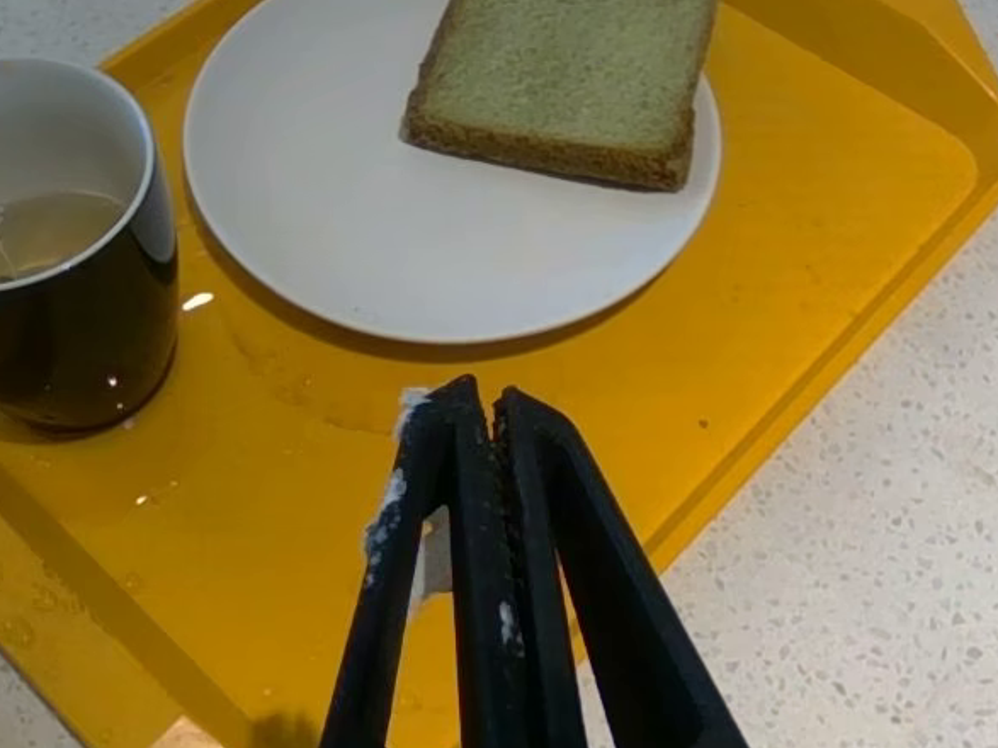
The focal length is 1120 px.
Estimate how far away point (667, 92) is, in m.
0.407
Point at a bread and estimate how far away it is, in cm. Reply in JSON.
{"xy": [561, 67], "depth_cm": 41.6}
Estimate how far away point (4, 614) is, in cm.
31.9
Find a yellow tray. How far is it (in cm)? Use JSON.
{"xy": [147, 546], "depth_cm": 35.6}
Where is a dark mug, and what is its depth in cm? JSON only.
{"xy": [39, 300], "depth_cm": 29.7}
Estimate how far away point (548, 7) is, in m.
0.428
